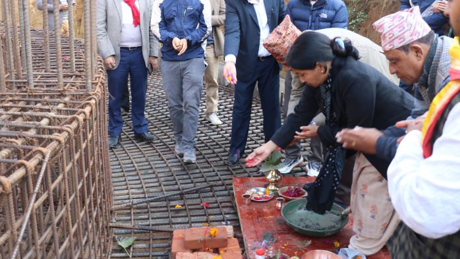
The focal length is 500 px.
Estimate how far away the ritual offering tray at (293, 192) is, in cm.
404.7
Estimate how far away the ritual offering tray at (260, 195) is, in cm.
404.3
